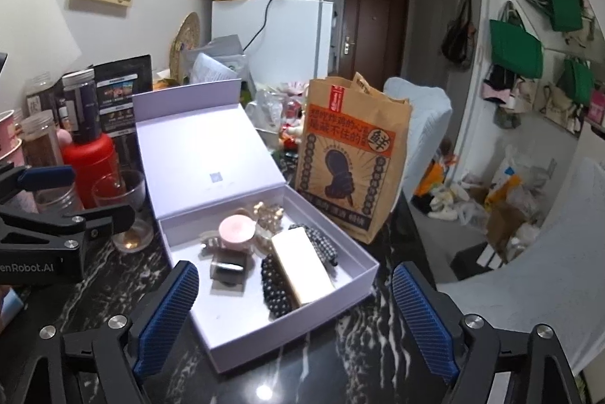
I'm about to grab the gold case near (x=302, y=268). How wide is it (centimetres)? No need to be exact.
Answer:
5
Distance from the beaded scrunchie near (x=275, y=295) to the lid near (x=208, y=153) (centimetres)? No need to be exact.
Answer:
27
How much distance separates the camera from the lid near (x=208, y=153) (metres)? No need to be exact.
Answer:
0.46
